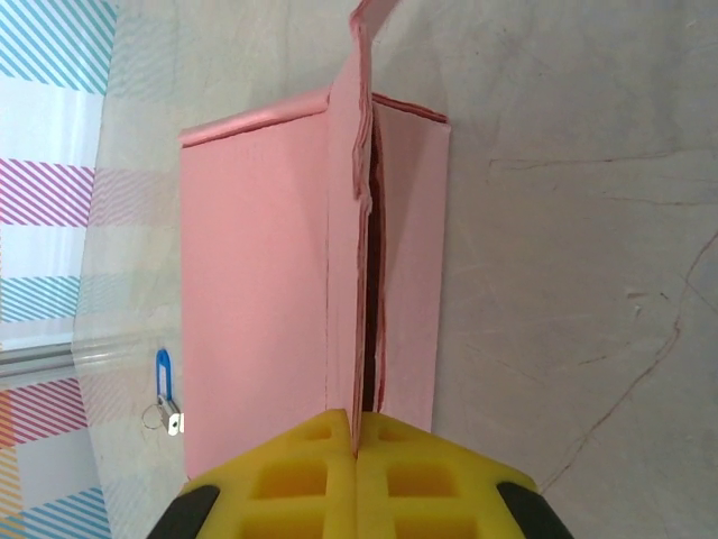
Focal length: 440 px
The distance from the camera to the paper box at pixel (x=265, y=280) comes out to 13.4 cm.
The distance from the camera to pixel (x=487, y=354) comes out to 12.3 cm.
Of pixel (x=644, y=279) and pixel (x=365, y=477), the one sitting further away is pixel (x=644, y=279).
